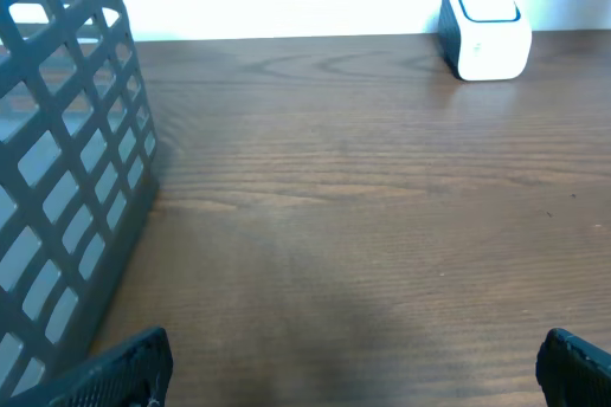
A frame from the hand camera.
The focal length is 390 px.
Aiming the end effector at the white scanner requires, in the camera image, a move up.
With the gripper as reference, the white scanner sits to the right.
Moving straight along its axis, the tool tip reaches the level of the white scanner after 16.0 inches.
